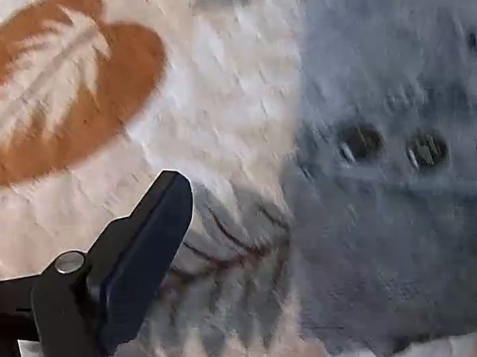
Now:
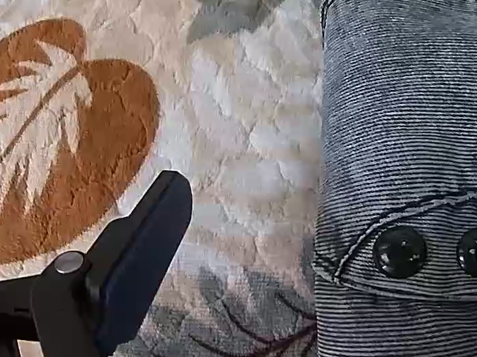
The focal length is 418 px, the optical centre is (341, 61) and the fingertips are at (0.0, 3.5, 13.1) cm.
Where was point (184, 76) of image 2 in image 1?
[187, 36]
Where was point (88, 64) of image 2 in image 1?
[105, 25]
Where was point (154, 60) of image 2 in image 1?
[162, 23]
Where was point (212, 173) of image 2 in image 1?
[208, 108]
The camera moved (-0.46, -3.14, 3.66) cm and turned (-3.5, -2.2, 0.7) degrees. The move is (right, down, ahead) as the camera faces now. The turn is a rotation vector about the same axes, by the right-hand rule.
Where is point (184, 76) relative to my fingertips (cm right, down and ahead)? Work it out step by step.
In image 1: (187, 36)
Lens distortion: small
With the camera's turn undone = (187, 36) rotated by (3.5, 2.2, -0.7) degrees = (204, 13)
Shift in y = 13 − 76 = -63 px
Pixels from centre = 13 − 61 = -48 px
Depth = (focal length × move down − pixels from centre × move ahead) ÷ shift = (418 × (-3.14) − (-48) × 3.66) ÷ (-63) = (-1312.52 − (-175.68)) ÷ (-63) = -1136.84 ÷ (-63) = 18.0 cm
Right of the camera ≈ -7.1 cm
Down from the camera ≈ 0.7 cm
From the fingertips = (right, down, depth) − fingertips = (-7.1, 0.7, 18.0) − (0.0, 3.5, 13.1) = (-7.1, -2.8, 4.9) cm
Would the fingertips close on that exact spot? no
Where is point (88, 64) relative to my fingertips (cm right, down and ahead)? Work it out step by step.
In image 1: (105, 25)
Lens distortion: too large to triangulate
Depth ≈ 16.3 cm
Right of the camera ≈ -11.4 cm
Down from the camera ≈ 0.1 cm
From the fingertips = (right, down, depth) − fingertips = (-11.4, 0.1, 16.3) − (0.0, 3.5, 13.1) = (-11.4, -3.4, 3.2) cm
Would the fingertips close on that exact spot? no
